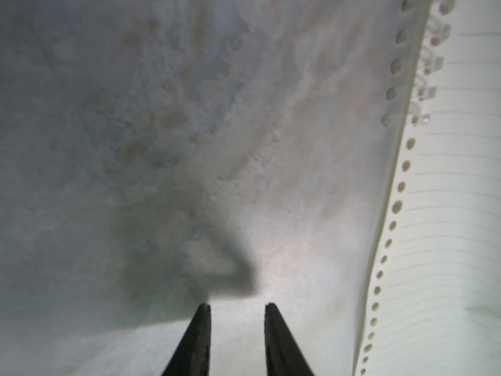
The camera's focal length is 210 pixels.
10 cm forward along the gripper axis — would that still leave it short of the cream notebook?
A: Yes
B: No
=> B: No
Does the end effector need a leftward or rightward shift to align with the cream notebook?
A: right
B: left
=> A: right
